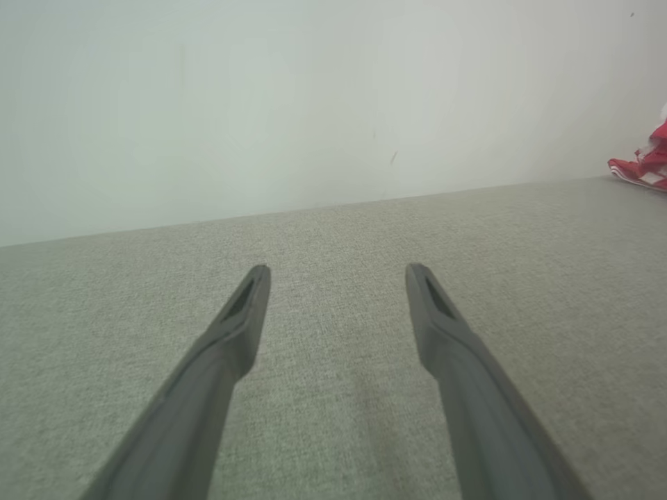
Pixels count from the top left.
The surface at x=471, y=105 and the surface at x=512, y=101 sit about 0.072 m from each other.
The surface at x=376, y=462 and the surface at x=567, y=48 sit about 0.651 m from each other.
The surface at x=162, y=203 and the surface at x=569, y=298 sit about 0.472 m from each other.
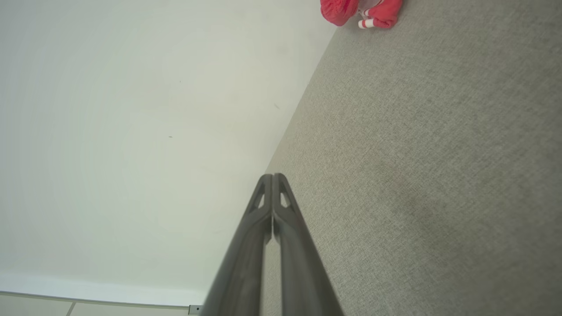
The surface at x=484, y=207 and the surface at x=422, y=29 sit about 0.162 m from each other.
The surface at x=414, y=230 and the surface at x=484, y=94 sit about 0.094 m from each other.
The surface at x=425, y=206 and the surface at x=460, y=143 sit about 0.044 m from each other.
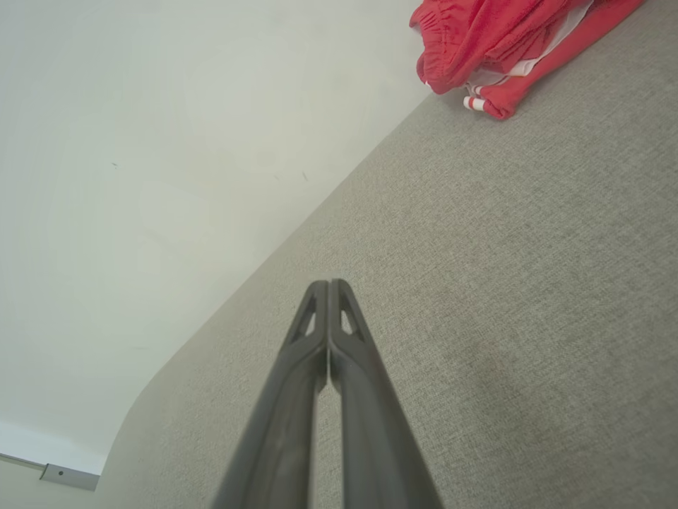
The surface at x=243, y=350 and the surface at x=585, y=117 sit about 0.345 m from each other.
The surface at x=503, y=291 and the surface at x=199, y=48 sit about 0.535 m from each other.
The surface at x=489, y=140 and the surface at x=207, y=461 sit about 0.347 m from each other.
